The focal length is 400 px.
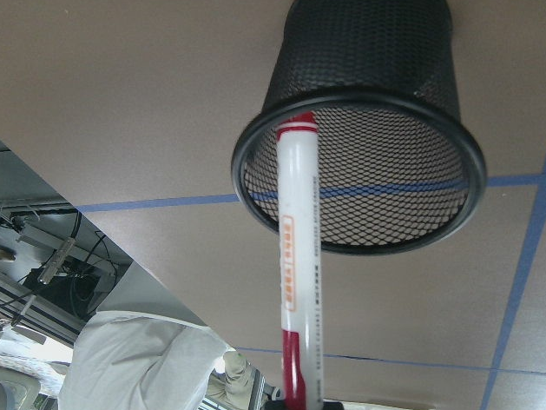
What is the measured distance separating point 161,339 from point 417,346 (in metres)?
0.645

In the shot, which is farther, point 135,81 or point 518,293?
point 518,293

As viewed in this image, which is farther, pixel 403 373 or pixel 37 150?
pixel 403 373

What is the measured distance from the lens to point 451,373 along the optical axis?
60.5 centimetres

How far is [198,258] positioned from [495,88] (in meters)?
0.345

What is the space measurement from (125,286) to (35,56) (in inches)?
36.21

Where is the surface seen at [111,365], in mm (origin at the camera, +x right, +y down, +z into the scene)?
(-375, 372, 933)

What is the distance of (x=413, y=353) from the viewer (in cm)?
57.0

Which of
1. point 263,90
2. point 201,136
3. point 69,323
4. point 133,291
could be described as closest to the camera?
point 263,90

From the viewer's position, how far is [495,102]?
22.8 cm

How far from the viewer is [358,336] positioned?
1.837ft

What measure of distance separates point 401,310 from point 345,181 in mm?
306

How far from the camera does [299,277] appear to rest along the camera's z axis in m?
0.136

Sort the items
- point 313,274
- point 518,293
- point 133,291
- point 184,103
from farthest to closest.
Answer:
1. point 133,291
2. point 518,293
3. point 184,103
4. point 313,274

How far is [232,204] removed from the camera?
0.363m

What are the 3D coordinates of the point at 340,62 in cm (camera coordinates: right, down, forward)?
(2.4, -5.0, 14.1)

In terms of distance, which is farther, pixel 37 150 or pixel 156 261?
pixel 156 261

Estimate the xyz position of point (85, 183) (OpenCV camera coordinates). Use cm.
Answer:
(-17.9, -2.0, 38.5)

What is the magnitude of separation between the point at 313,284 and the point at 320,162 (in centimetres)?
10.4

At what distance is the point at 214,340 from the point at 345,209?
83.3cm

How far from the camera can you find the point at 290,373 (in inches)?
5.47

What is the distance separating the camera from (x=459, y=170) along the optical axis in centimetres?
15.1

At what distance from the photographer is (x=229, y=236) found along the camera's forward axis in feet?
1.347
